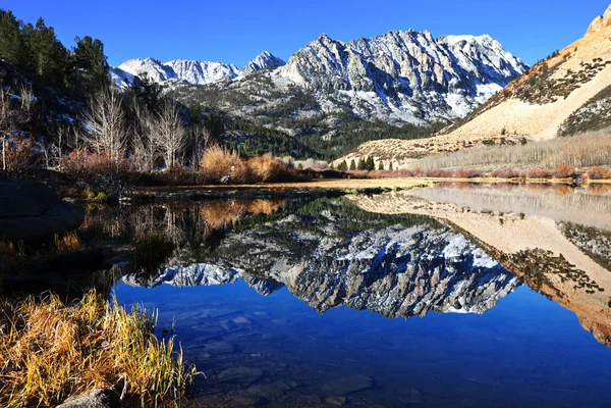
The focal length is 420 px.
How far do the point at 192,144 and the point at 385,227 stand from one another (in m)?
51.8

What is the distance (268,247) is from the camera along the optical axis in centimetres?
1291

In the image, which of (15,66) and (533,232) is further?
(15,66)

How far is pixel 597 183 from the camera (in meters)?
56.9

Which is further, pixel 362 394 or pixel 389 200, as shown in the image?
pixel 389 200

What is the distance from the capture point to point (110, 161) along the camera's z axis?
3069 centimetres

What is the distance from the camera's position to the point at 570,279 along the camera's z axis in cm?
931

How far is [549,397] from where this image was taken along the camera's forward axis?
4387 millimetres

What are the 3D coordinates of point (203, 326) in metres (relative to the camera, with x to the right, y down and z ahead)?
(-1.56, 1.86, 6.39)

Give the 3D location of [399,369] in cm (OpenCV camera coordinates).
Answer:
(112, 198, 502)

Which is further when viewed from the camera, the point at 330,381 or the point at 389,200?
the point at 389,200

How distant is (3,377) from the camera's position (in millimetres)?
3936

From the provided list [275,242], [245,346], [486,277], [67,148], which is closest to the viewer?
[245,346]

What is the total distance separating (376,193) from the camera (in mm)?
42312

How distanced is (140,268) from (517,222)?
16.1 m

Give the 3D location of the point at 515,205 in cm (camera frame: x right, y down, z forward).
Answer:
(1357, 10, 2716)

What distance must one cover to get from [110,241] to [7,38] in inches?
2461

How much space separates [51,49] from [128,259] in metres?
60.7

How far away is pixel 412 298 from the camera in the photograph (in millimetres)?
7828

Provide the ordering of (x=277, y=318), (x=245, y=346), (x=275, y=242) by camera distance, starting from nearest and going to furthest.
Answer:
(x=245, y=346), (x=277, y=318), (x=275, y=242)

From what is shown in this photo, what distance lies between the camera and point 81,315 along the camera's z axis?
5.52 metres

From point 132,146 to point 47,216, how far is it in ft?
138

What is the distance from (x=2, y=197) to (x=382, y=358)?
999 cm
